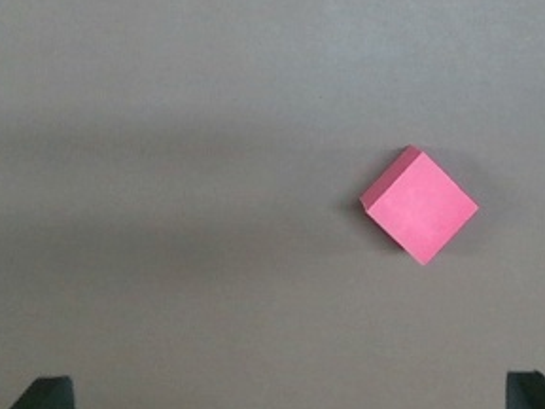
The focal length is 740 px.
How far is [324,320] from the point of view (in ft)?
1.969

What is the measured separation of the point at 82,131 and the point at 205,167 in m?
0.099

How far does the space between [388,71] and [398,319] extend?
199mm

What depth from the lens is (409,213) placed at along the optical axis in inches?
20.68

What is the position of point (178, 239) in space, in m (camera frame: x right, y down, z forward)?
(-0.072, 0.026, 0.593)

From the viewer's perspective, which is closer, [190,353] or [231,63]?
[231,63]

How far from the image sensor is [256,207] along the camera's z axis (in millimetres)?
586

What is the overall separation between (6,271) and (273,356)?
220 millimetres

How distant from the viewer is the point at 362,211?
584 millimetres

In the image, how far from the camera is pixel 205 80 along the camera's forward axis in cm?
57.1

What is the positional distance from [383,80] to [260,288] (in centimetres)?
19.2

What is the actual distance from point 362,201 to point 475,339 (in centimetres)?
15.2

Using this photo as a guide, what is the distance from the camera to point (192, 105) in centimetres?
57.5

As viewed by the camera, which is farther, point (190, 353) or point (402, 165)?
point (190, 353)

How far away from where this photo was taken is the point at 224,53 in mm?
567

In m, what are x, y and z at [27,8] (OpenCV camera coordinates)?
(-0.188, -0.151, 0.567)

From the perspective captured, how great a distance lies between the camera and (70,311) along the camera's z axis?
0.605 m

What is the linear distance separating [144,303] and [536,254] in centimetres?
31.6

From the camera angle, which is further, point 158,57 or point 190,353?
point 190,353

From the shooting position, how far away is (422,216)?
20.69 inches

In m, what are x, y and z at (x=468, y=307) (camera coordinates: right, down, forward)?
(0.159, 0.083, 0.594)
